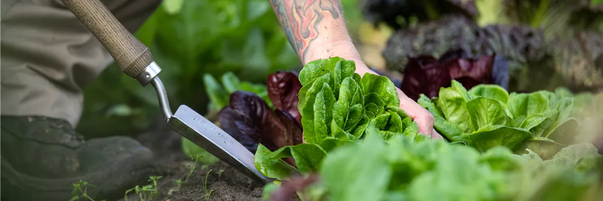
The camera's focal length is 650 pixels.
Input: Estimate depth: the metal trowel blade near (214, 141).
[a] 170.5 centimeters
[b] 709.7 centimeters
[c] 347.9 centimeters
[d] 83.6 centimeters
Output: d
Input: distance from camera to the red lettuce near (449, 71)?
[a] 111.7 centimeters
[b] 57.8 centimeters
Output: a
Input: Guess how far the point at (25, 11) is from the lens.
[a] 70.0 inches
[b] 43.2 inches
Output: b
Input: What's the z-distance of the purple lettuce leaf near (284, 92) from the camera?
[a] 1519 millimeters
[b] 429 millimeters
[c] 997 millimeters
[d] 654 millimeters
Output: c
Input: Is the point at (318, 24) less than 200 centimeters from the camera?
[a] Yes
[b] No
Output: a
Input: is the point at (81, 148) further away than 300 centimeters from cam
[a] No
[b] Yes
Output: a
